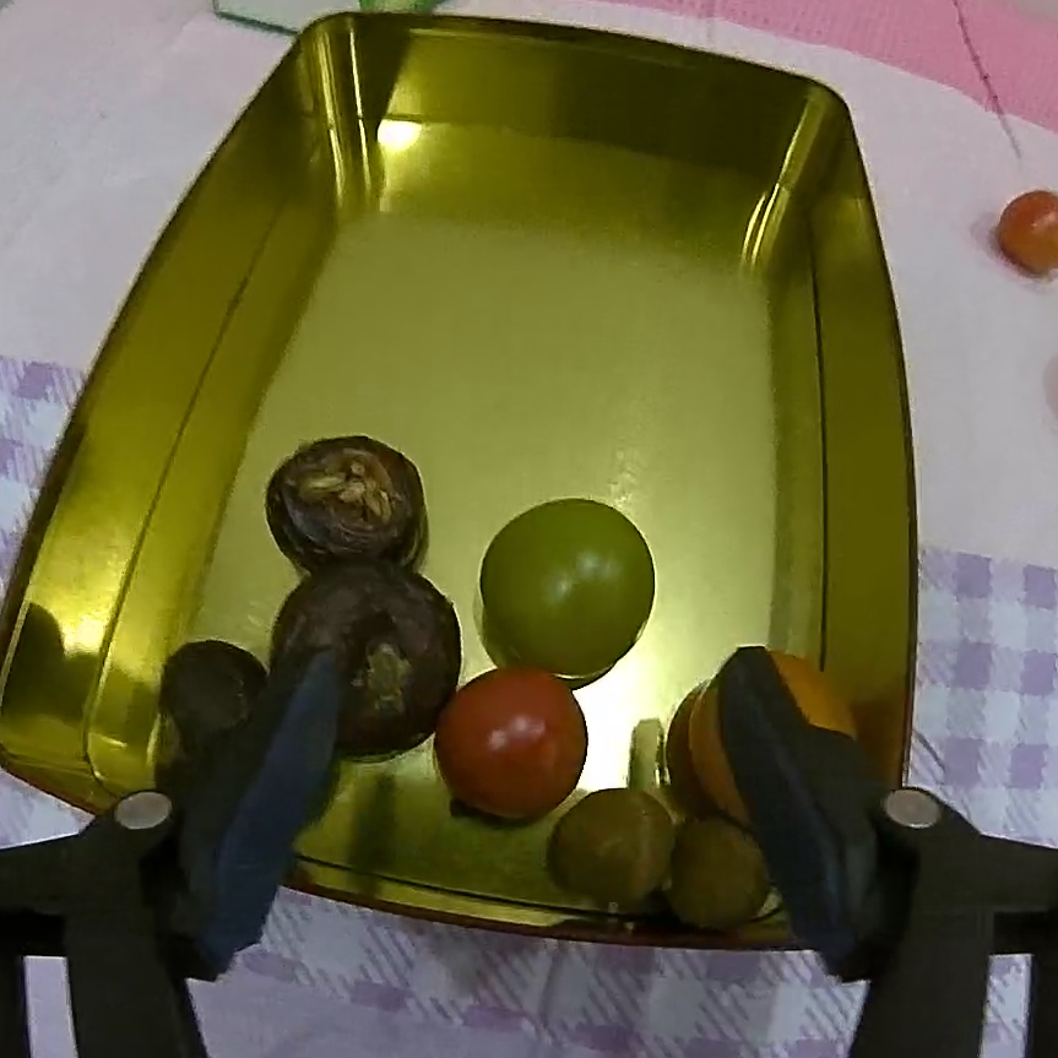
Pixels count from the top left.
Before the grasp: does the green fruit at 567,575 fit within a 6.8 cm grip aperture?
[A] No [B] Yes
B
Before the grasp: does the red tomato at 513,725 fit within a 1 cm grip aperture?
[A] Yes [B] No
B
